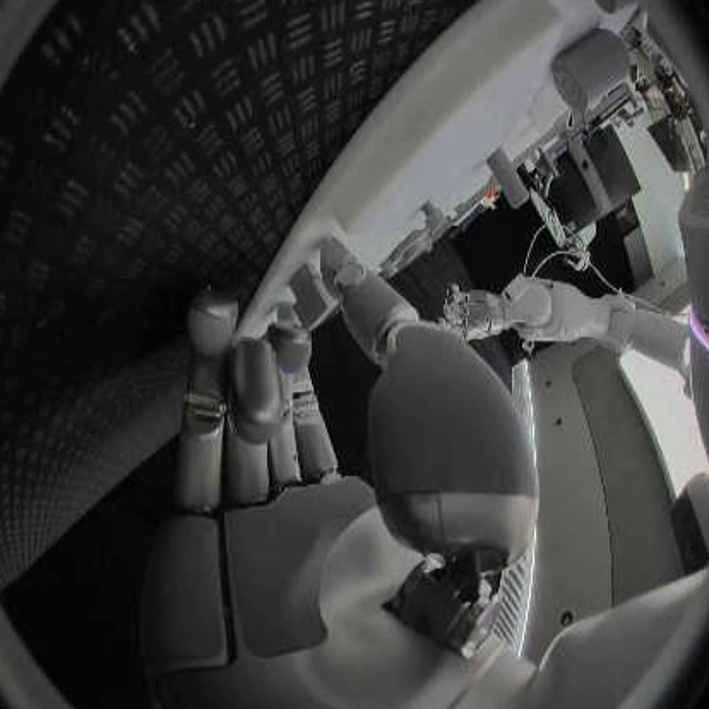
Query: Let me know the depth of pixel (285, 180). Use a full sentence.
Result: Pixel (285, 180) lies at roughly 66 millimetres from the camera.
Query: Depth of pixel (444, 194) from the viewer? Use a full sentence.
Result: Pixel (444, 194) appears at a camera distance of 138 millimetres.
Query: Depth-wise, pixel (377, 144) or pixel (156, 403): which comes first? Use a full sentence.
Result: Checking pixel (377, 144) against pixel (156, 403), the one with less depth is pixel (377, 144).
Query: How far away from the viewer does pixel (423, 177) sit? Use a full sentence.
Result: The distance from the camera to pixel (423, 177) is 84 millimetres.
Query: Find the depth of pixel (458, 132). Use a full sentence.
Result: Relative to the camera, pixel (458, 132) sits at a depth of 66 millimetres.
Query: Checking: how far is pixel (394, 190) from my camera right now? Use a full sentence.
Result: The estimated depth of pixel (394, 190) from the camera is 78 millimetres.
